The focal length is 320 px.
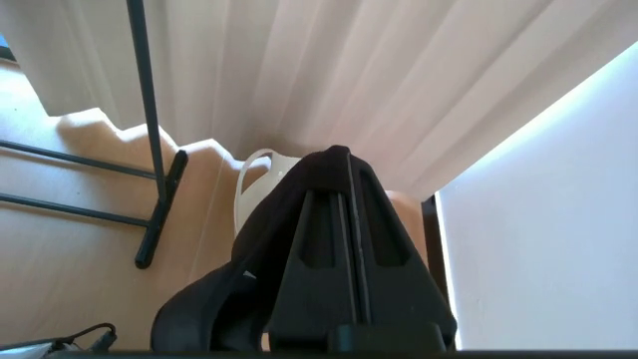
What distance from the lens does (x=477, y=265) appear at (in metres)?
1.008

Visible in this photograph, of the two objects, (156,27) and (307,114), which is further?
(307,114)

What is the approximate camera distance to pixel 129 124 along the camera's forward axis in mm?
1095

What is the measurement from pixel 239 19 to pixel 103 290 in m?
0.805

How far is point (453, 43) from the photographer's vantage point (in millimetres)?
757

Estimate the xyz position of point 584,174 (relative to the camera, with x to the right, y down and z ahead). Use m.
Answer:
(0.615, -0.016, 0.748)

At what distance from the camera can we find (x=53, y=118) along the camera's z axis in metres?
1.078

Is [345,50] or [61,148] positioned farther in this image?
[61,148]

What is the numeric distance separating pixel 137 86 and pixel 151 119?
396mm

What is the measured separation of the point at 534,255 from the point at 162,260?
3.379 feet

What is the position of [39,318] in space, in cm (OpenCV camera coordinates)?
(-70.7, 34.7, 80.1)

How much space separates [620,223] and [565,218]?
4.54 inches

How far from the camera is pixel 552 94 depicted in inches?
33.07

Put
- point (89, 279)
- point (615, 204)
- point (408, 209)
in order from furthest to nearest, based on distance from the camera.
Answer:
1. point (408, 209)
2. point (89, 279)
3. point (615, 204)

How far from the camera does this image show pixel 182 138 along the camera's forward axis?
1.127 metres

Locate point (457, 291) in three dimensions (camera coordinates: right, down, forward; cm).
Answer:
(45.4, 36.8, 107.1)

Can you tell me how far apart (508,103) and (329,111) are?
498mm

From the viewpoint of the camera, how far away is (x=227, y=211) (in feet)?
3.617

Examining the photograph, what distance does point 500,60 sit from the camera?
783 millimetres

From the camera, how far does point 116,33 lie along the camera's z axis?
0.821m

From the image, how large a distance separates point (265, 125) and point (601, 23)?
34.91 inches

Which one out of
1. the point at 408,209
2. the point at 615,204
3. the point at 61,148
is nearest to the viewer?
the point at 615,204

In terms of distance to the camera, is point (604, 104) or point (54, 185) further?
point (54, 185)
